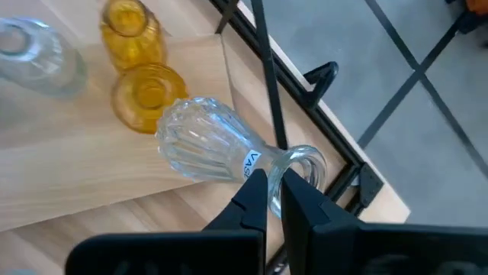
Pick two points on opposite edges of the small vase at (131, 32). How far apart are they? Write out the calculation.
Real span ≈ 5.5 cm
Opposite edges: (102, 38), (160, 27)
Span in the image = √((160 - 102)² + (38 - 27)²) = 59 px
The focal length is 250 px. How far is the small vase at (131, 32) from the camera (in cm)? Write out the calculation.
Depth = focal length · real span / span in the image = 250 · 5.5 / 59 = 23.3 cm
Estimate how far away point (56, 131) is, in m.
0.283
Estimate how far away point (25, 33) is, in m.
0.200
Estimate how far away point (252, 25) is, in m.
0.396
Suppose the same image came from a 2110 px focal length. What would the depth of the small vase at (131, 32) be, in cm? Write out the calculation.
Depth = focal length · real span / span in the image = 2110 · 5.5 / 59 = 196.7 cm
